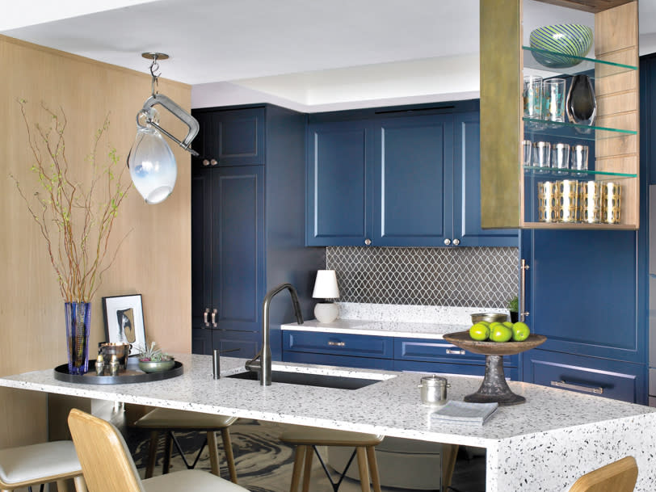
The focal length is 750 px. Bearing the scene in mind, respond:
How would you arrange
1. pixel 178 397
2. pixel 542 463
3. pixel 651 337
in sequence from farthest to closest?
pixel 651 337, pixel 178 397, pixel 542 463

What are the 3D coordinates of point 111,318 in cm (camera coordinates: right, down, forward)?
(-98, 33, 340)

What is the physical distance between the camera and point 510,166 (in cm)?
228

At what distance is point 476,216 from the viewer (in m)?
4.60

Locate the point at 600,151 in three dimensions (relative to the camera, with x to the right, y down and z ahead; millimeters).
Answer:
(976, -338, 2650)

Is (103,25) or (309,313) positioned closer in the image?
(103,25)

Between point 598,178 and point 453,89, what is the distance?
7.99 feet

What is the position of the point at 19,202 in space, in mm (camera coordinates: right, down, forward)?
(-1232, -174, 3026)

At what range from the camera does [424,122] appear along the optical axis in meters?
4.77

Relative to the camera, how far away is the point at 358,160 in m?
5.01

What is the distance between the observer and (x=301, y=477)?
2.36 metres

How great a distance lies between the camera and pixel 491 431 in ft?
6.28

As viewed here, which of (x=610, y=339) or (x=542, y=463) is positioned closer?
(x=542, y=463)

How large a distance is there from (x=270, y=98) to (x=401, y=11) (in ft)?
7.63

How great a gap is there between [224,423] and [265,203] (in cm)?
243

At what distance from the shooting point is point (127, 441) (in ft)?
9.03

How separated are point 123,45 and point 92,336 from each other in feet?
4.16

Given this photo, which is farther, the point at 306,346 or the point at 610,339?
the point at 306,346

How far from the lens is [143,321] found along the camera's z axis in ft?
11.7

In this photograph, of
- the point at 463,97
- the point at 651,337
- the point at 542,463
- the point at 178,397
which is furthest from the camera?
the point at 463,97

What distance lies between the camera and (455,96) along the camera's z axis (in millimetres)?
4712

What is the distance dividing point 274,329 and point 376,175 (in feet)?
4.00

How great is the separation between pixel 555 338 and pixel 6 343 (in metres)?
2.64
